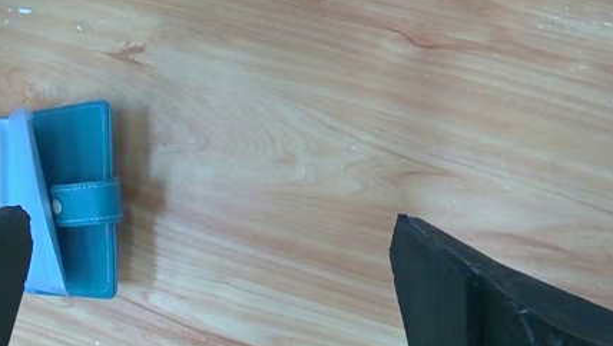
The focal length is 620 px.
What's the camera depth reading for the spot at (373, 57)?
32.9 centimetres
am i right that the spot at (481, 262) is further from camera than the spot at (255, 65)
no
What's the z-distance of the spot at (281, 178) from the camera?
33.2 centimetres
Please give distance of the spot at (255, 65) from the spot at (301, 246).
10.2 centimetres
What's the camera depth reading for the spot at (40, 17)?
34.9 centimetres
